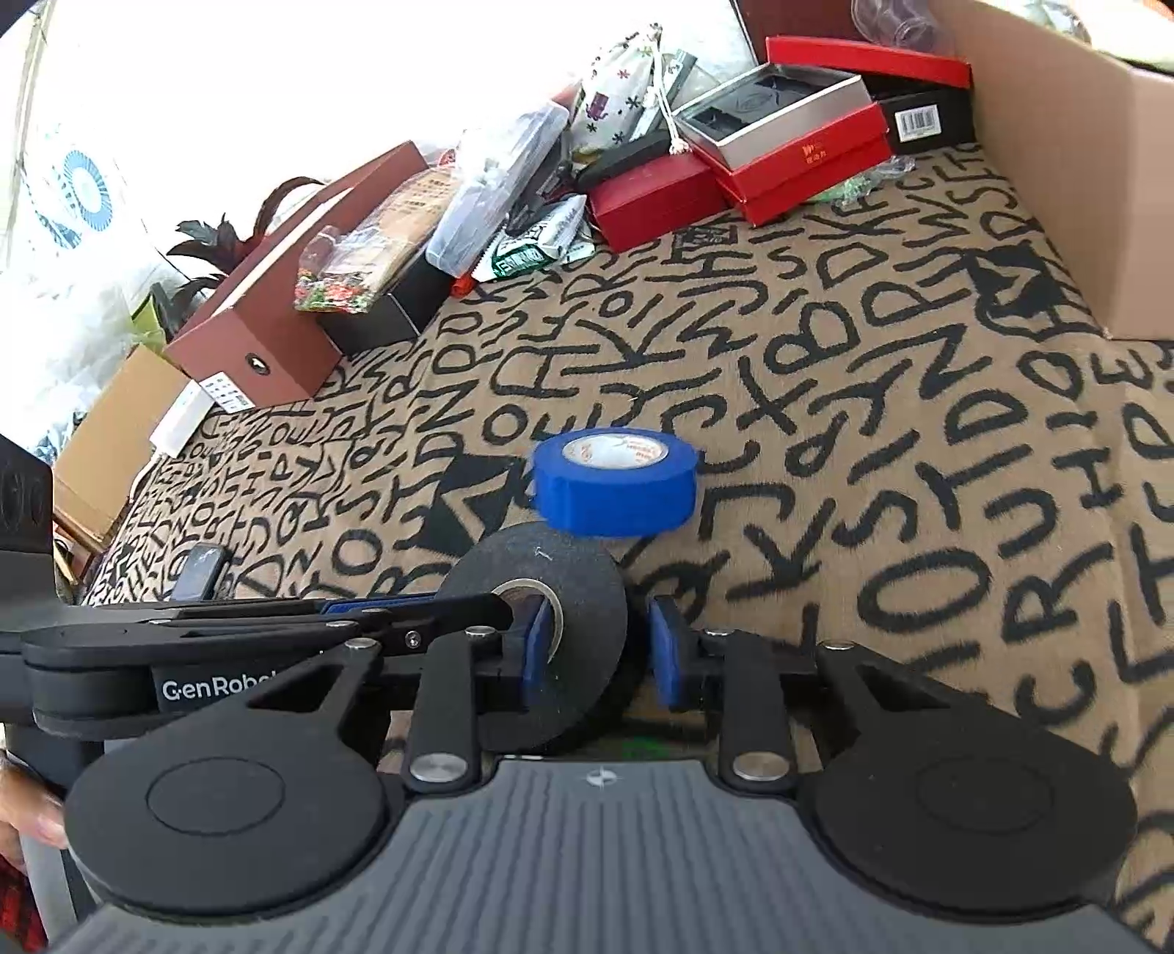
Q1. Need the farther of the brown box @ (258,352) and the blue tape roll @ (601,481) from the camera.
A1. the brown box

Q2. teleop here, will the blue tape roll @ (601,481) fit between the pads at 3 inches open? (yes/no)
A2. yes

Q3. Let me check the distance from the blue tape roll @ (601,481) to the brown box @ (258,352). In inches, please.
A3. about 14.2 inches

